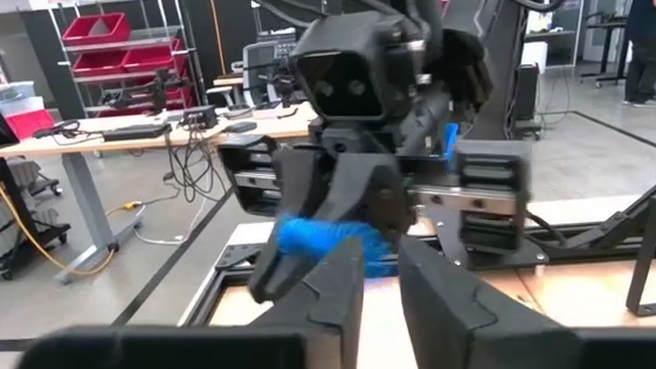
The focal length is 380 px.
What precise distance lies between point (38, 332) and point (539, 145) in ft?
12.200

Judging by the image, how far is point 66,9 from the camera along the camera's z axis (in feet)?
13.768

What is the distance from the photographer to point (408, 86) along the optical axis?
0.198 meters

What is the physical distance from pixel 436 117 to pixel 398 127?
0.056 meters

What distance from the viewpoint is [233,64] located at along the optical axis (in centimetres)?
421.1

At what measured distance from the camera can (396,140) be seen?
0.199m

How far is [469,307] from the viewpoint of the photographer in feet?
0.207

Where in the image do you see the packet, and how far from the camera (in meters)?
(316, 235), 0.161 meters

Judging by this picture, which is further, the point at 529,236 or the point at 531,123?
the point at 531,123

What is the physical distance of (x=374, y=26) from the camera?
0.180m

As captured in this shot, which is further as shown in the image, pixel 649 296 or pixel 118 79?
pixel 118 79

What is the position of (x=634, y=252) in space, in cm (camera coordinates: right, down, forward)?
(39.9, 8.9, 46.6)

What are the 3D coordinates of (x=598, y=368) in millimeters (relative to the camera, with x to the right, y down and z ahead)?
(26, 18, 34)

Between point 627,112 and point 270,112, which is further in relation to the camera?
point 627,112

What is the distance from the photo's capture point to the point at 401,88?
0.645 ft

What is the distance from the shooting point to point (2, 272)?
2241 mm

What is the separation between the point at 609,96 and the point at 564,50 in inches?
34.02

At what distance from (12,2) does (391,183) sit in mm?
5607
